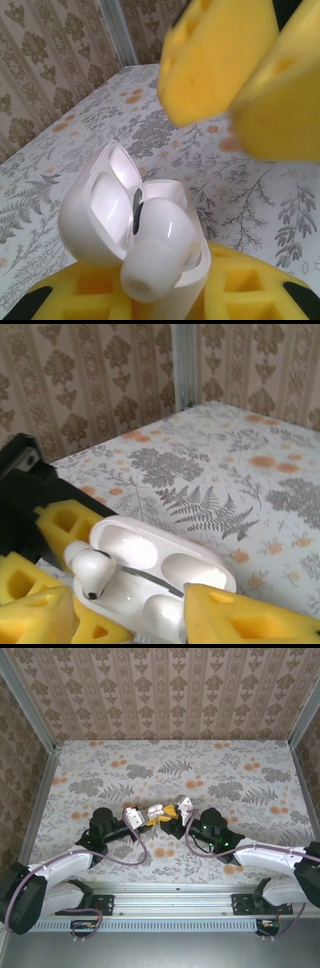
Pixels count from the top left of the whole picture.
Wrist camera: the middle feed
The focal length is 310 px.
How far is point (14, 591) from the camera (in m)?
0.124
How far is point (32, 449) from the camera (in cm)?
16.9
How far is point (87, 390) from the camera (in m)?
0.696
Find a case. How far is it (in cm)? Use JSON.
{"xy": [186, 565], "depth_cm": 11.8}
